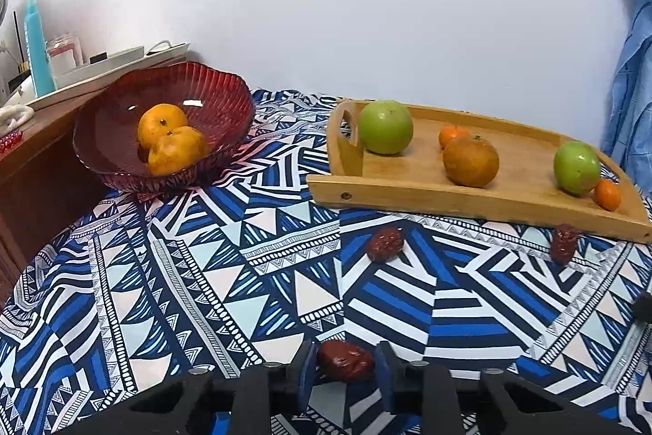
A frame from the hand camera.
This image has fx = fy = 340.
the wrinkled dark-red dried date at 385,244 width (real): 2.8 cm
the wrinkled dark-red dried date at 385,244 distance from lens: 22.8 cm
